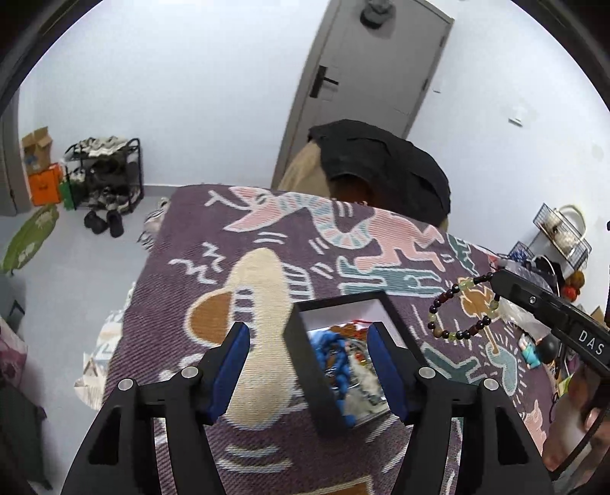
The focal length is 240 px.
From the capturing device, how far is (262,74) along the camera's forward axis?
106.6 centimetres

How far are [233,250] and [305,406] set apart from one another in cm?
21.2

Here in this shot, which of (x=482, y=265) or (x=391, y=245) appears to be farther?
(x=482, y=265)

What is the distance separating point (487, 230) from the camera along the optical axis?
89.9 centimetres

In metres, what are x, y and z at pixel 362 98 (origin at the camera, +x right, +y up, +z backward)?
(0.376, 1.125, -1.262)

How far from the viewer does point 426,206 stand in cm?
60.8

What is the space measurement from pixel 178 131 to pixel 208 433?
1.664 meters

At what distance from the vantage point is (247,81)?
1082 millimetres

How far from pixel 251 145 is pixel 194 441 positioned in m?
1.648

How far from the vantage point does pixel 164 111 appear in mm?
1069

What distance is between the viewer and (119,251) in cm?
106.3

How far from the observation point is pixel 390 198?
0.629m

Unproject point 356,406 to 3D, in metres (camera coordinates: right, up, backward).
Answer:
(0.043, -0.122, -0.172)

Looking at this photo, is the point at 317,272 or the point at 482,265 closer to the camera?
the point at 317,272

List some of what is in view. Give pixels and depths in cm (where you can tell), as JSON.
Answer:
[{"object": "box", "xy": [305, 365], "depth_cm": 18.4}, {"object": "bracelet", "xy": [463, 310]}]

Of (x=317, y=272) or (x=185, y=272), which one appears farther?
(x=317, y=272)

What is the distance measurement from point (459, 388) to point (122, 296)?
1.301 m

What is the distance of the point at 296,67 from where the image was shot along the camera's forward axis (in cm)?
106.9
